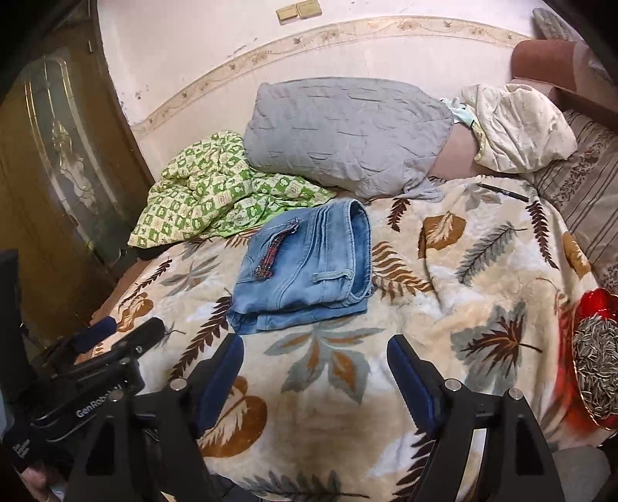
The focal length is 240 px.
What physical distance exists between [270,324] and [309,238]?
14.0 cm

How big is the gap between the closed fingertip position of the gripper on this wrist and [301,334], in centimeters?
20.0

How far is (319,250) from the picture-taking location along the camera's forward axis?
1.137ft

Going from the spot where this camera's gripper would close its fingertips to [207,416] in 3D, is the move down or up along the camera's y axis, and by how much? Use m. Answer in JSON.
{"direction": "down", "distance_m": 0.017}

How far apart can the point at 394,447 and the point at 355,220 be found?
32.4 cm

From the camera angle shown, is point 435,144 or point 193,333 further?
point 435,144

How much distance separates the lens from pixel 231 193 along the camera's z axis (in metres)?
0.595

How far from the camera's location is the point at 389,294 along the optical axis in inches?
13.16

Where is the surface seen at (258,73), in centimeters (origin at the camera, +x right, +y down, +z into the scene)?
(-22.1, -81.7, 70.2)

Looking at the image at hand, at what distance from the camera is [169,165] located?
688 mm

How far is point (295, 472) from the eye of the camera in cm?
18.8

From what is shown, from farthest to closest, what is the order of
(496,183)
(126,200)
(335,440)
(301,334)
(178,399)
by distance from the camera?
(126,200), (496,183), (301,334), (335,440), (178,399)

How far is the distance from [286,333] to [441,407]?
0.282 m

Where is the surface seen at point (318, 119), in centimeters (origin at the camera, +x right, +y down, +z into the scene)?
(1.4, -40.8, 54.0)

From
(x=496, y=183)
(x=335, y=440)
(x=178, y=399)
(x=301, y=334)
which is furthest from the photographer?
(x=496, y=183)

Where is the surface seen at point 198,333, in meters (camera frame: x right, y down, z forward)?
(-0.198, 0.107, 0.369)

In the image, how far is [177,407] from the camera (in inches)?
2.45

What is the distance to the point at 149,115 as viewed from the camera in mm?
861

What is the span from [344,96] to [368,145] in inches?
7.42

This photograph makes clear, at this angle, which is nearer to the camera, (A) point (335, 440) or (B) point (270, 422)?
(A) point (335, 440)

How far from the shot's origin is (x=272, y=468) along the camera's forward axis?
0.195 m

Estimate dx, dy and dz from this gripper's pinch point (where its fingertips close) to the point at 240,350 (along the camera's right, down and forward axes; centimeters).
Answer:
(-3.9, 0.5, -1.2)

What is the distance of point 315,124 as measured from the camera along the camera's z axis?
54.1cm

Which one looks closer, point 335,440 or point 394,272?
point 335,440

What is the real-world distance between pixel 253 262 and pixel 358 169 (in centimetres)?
33.0

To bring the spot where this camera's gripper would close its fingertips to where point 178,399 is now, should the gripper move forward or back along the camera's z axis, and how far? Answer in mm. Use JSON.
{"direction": "back", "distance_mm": 63}

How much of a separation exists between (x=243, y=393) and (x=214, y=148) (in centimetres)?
75.6
